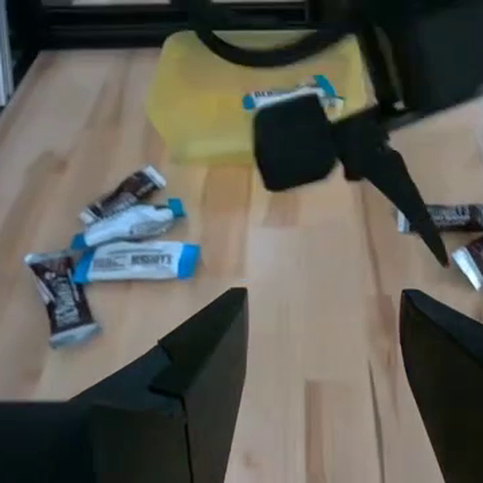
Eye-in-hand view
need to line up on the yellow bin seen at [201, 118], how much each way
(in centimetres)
You'd go 8.7 centimeters left and 2.3 centimeters up.
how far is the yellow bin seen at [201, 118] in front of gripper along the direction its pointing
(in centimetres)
About 27.9 centimeters.
